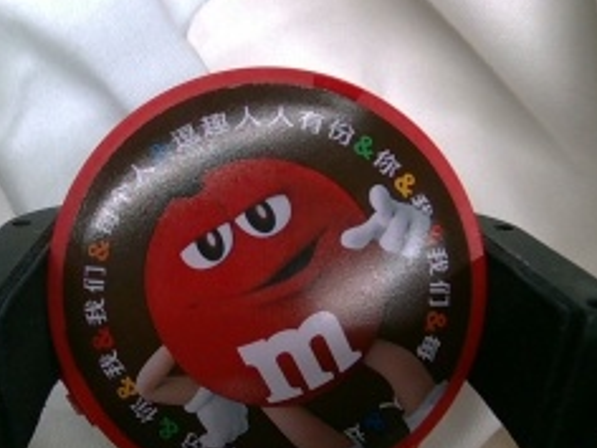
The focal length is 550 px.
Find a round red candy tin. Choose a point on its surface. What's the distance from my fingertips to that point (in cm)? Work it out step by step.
Where the fingertips would meet: pixel (269, 255), depth: about 11.2 cm
Round red candy tin: pixel (266, 256), depth: about 7.5 cm
Forward = object depth - fingertip depth = 7.5 - 11.2 = -3.7 cm
Right of the fingertips: about -0.4 cm
Down from the fingertips: about 0.0 cm
Straight-line distance = sqrt(forward^2 + right^2 + down^2) = sqrt((-3.7)^2 + (-0.4)^2 + 0.0^2) = 3.7 cm
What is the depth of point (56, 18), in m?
0.16
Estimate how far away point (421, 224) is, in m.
0.08
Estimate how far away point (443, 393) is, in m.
0.08
